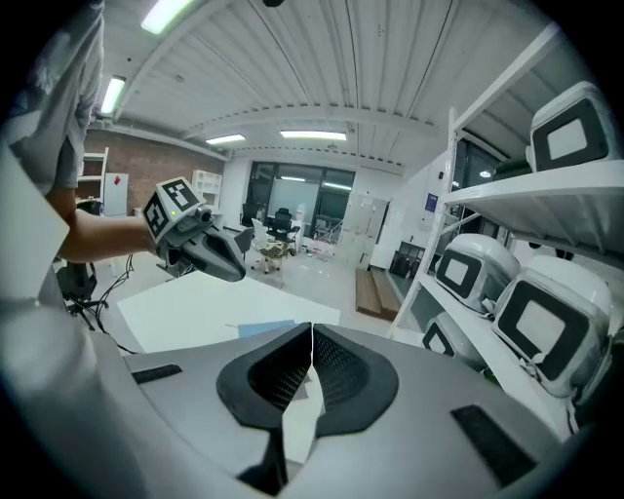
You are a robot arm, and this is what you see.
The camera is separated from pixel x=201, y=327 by 0.40 m.
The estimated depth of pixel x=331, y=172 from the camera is 3.84 m.
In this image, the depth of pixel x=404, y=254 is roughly 3.21 m.
